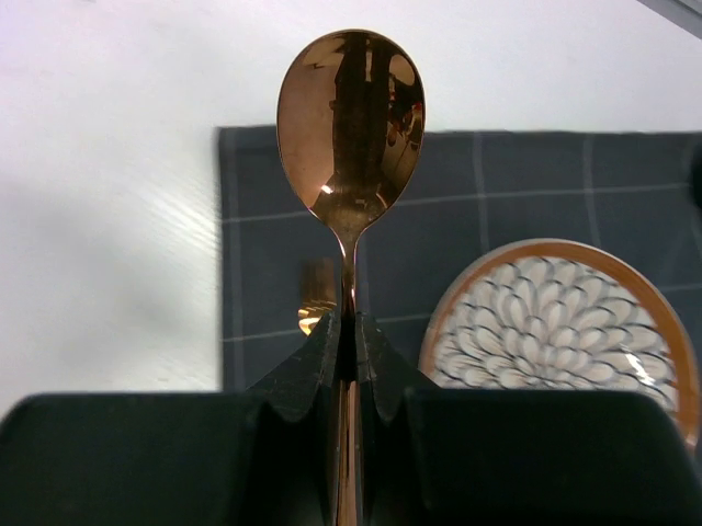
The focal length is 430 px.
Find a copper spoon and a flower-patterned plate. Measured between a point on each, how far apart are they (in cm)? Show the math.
Copper spoon: at (352, 95), depth ≈ 11.7 cm
Flower-patterned plate: at (544, 312), depth ≈ 33.4 cm
Gap in the image plane ≈ 17.4 cm
Depth gap = 33.4 - 11.7 = 21.7 cm
Straight-line distance = √(gap in the image plane² + depth gap²) = √(17.4² + 21.7²) = 27.8 cm
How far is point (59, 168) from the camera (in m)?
0.33
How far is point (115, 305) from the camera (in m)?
0.31
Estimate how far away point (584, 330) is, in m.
0.33
